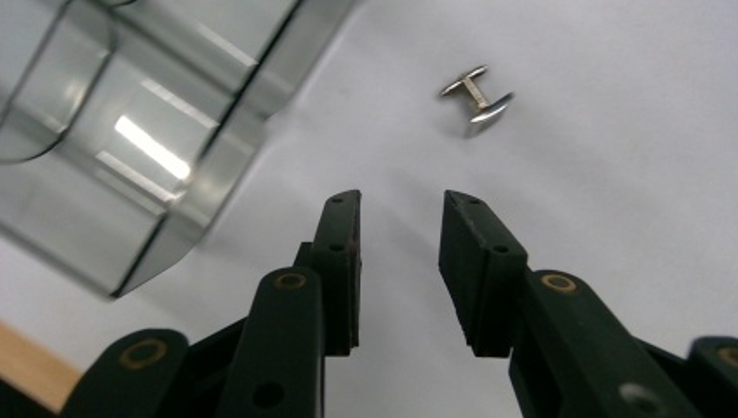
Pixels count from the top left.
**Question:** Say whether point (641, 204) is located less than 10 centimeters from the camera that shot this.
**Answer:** no

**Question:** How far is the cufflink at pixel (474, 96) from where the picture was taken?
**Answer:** about 13.3 centimeters

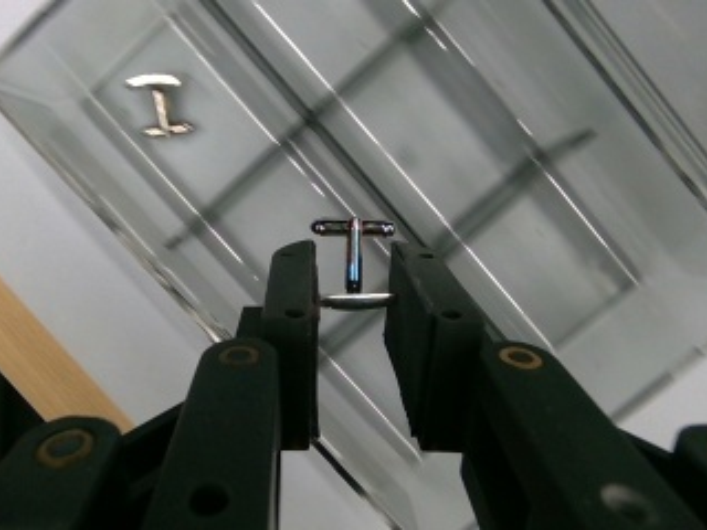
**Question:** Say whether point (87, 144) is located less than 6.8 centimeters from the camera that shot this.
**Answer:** no

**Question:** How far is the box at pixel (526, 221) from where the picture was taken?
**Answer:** about 17.5 centimeters

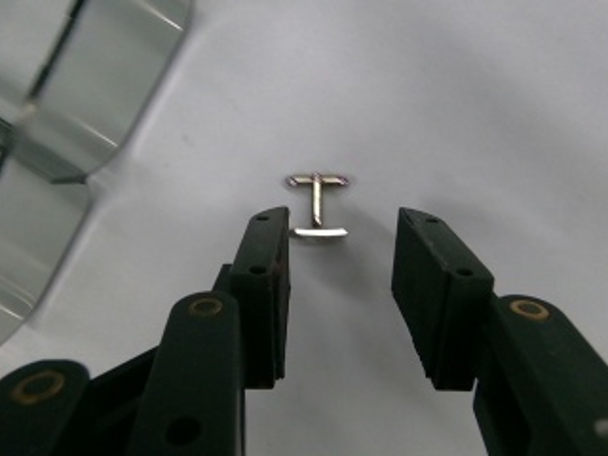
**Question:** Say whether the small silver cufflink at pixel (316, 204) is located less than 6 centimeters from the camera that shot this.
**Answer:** no

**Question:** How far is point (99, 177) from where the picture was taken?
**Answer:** about 12.4 centimeters

